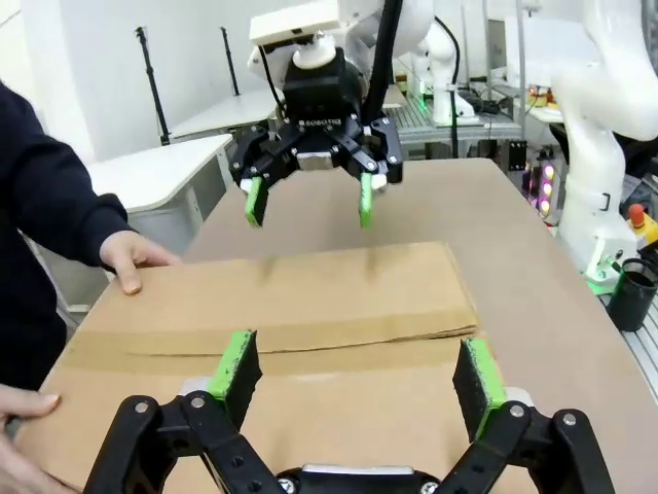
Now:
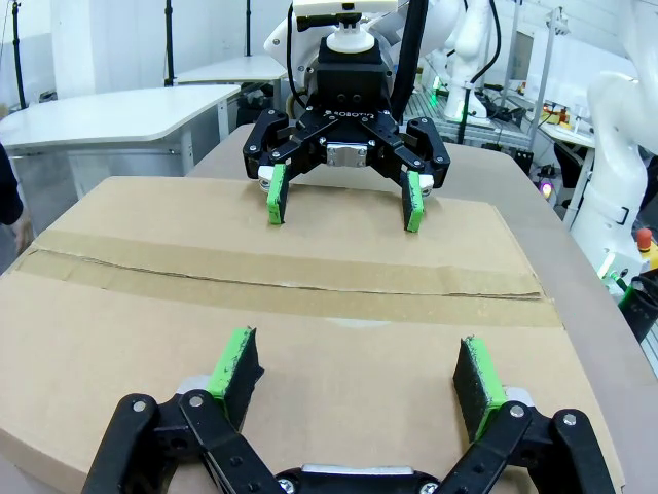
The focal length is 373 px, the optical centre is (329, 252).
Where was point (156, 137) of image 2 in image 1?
[163, 202]
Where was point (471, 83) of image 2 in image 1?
[453, 85]
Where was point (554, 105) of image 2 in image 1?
[538, 88]
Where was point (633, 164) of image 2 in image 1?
[608, 148]
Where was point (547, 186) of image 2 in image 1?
[549, 168]
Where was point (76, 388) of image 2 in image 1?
hidden
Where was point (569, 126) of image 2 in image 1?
[556, 105]
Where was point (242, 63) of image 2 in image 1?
[233, 104]
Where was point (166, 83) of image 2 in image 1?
[162, 141]
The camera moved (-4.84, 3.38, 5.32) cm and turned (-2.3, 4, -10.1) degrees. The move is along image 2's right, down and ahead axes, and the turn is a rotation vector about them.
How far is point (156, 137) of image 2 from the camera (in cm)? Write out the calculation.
In image 1: (163, 202)
Lens distortion: too large to triangulate
Depth ≈ 77.7 cm
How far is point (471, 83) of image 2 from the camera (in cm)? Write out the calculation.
In image 1: (453, 85)
Lens distortion: too large to triangulate
Depth ≈ 140.7 cm
